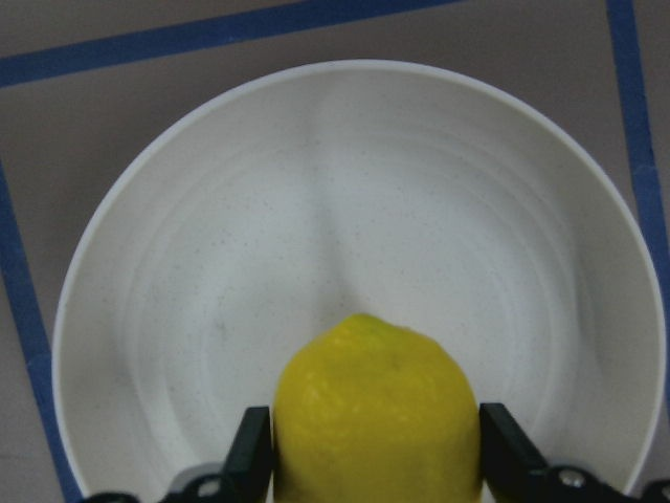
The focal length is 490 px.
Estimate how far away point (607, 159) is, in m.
0.181
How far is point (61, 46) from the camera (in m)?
0.168
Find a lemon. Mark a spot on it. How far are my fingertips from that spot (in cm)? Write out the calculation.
Where the fingertips would meet: pixel (373, 428), depth: about 16.0 cm
Lemon: pixel (375, 411), depth: about 13.4 cm
Ahead = object depth - fingertip depth = 13.4 - 16.0 = -2.6 cm
Right of the fingertips: about -0.1 cm
Down from the fingertips: about -1.4 cm
Straight-line distance = sqrt(ahead^2 + right^2 + down^2) = sqrt((-2.6)^2 + (-0.1)^2 + (-1.4)^2) = 3.0 cm
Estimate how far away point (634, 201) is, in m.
0.183
